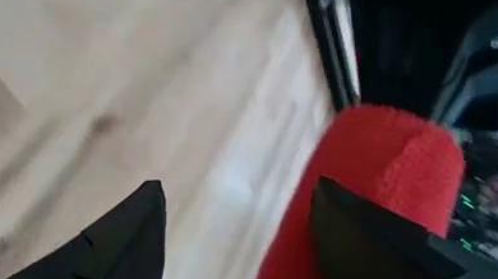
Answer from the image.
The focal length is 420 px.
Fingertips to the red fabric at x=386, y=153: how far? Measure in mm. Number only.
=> 46
